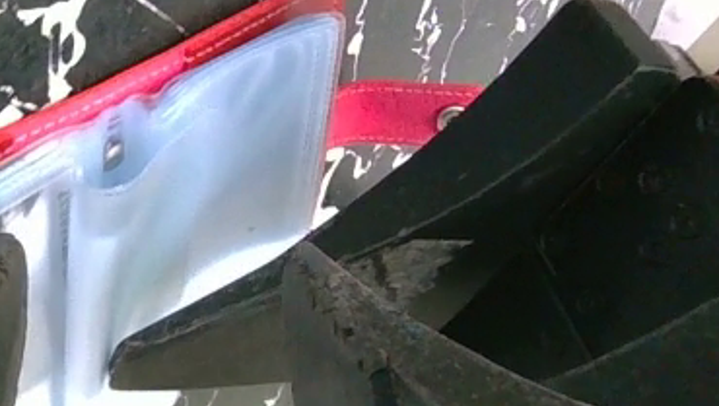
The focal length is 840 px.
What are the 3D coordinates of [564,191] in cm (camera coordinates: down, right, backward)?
(-0.3, 3.8, -17.7)

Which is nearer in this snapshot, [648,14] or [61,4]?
[61,4]

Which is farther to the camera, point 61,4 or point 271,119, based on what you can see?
point 271,119

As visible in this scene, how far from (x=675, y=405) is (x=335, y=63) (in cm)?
11.5

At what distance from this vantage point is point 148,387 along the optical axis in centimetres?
17.9

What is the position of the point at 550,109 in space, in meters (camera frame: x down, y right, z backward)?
(-0.017, 0.034, -0.163)

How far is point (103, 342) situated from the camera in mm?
183

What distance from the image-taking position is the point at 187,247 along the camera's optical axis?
0.194m

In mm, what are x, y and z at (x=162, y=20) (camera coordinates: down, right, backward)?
(-36, -39, -161)

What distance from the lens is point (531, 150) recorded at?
0.164m

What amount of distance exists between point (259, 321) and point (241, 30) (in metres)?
0.063

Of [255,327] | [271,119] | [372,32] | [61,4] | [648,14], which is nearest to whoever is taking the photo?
[61,4]

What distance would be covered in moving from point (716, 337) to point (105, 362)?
0.393 ft

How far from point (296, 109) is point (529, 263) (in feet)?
0.210

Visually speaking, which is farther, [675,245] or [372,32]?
[372,32]

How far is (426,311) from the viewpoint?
19.6cm

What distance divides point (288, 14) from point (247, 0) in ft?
0.052

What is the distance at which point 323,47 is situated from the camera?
0.673 feet

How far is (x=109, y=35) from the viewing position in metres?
0.150

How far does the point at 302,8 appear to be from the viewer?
0.200m

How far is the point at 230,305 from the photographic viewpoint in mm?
171

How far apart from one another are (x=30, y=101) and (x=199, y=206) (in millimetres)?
58

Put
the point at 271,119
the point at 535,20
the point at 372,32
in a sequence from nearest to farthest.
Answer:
the point at 271,119, the point at 372,32, the point at 535,20
